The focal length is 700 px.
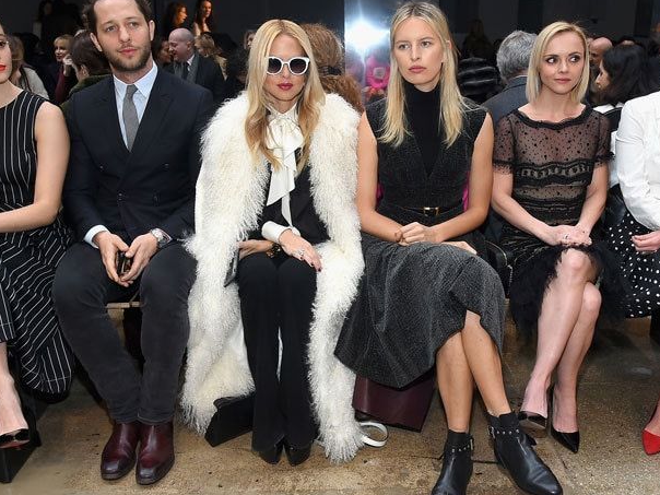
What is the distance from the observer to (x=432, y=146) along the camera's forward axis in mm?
2813

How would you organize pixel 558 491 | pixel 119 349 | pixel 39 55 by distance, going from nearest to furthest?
pixel 558 491, pixel 119 349, pixel 39 55

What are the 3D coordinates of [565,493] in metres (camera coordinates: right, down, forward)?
(0.82, 0.86, 2.42)

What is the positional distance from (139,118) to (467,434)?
1.83 m

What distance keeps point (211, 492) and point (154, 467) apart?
0.79 ft

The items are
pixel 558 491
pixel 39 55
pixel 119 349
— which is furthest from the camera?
pixel 39 55

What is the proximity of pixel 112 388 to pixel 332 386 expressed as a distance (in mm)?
848

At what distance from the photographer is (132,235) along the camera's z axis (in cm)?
289

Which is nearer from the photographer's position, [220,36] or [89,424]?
[89,424]

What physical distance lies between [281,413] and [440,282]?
797 mm

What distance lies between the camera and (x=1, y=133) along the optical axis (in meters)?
2.79

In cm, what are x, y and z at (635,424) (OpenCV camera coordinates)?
(126, 73, 286)

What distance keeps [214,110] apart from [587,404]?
2067 mm

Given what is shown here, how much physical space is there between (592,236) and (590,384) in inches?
28.2

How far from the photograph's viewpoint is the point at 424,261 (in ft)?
8.25

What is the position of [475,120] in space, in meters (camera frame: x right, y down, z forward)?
(0.59, -0.51, 2.81)

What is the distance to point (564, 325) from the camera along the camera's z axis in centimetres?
258

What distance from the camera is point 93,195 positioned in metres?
2.98

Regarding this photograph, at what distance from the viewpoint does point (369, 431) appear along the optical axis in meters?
2.88

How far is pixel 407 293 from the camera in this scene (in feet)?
8.30

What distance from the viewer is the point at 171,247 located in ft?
9.18

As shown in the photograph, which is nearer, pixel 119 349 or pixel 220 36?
pixel 119 349

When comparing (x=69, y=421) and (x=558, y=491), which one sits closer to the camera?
(x=558, y=491)
